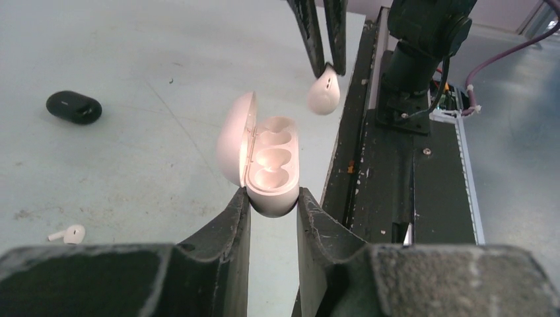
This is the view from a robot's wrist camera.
the black case vs the stray white earbud closest - the stray white earbud
the black case size along longest axis - 6.3 centimetres
